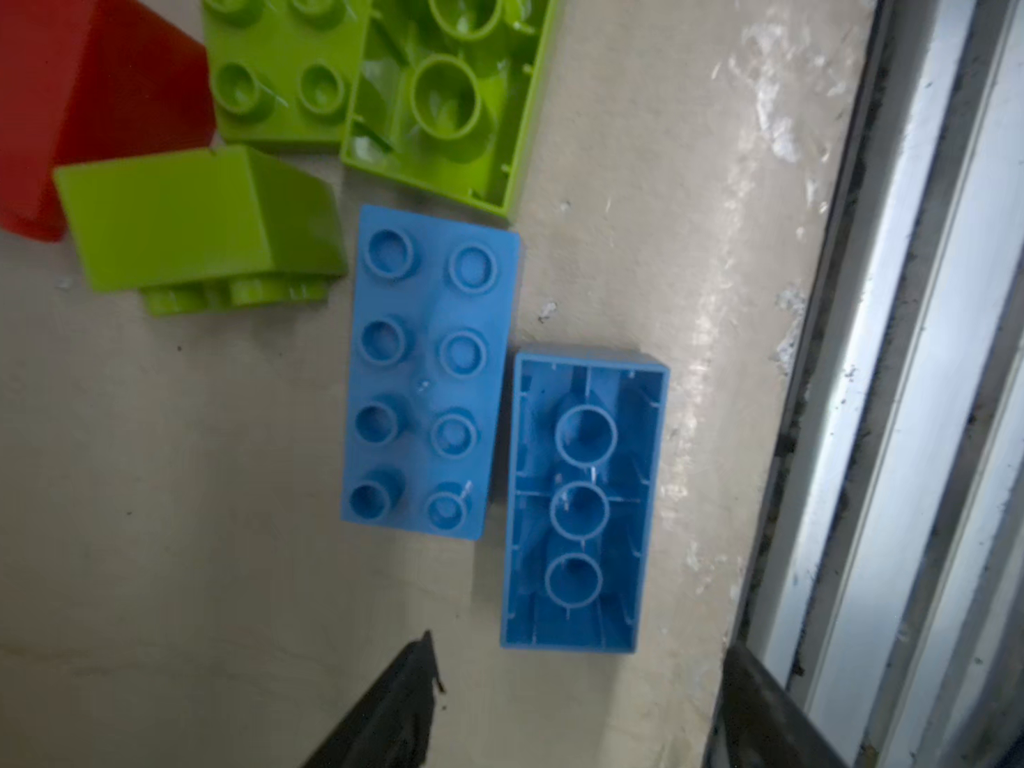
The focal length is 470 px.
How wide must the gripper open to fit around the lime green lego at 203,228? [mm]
Approximately 27 millimetres.
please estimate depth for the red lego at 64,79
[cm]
The depth is 7.3 centimetres.
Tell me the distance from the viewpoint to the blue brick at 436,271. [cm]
Roughly 9.5 centimetres.
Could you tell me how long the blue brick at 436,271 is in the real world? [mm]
I'd put the blue brick at 436,271 at 63 millimetres.
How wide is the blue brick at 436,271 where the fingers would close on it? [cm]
Maybe 3.2 centimetres.
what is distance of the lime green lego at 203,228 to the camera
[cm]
Its depth is about 7.9 centimetres.
